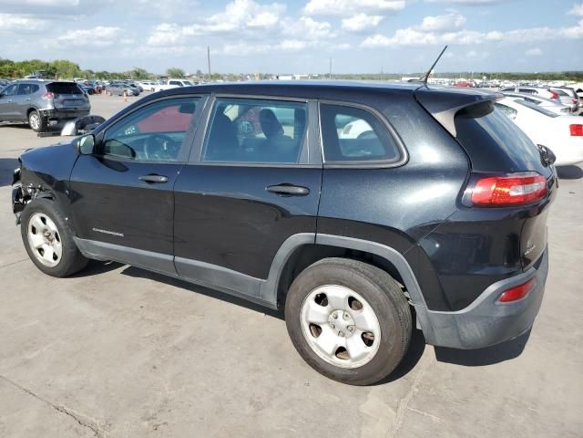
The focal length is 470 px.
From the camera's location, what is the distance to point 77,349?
315cm

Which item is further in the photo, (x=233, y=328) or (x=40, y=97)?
(x=40, y=97)

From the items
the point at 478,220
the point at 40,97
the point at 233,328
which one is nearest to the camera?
the point at 478,220

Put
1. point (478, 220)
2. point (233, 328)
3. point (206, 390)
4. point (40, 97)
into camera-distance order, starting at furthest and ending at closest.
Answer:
point (40, 97)
point (233, 328)
point (206, 390)
point (478, 220)

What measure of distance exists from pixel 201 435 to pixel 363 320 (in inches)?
41.0

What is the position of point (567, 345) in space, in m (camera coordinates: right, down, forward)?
(1.91, 0.87, 3.28)

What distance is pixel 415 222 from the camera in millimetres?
2432

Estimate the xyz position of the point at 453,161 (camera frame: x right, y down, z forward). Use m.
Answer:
(0.83, -0.29, 2.43)

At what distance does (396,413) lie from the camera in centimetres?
258

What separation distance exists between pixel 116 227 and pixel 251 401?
180cm

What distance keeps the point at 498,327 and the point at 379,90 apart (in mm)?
1443

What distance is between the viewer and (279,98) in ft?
9.89

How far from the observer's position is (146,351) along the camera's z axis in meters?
3.14

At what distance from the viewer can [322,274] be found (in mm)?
2725

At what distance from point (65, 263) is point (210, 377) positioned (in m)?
1.99

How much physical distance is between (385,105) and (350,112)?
226mm

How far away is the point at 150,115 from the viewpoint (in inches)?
144

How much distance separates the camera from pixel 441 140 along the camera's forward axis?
2.48 meters

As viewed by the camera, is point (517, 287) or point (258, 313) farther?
point (258, 313)

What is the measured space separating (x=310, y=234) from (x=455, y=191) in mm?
830

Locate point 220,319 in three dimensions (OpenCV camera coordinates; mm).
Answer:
(-533, 760, 3574)

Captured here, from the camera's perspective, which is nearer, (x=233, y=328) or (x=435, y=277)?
(x=435, y=277)

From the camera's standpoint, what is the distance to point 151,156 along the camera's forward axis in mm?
3574
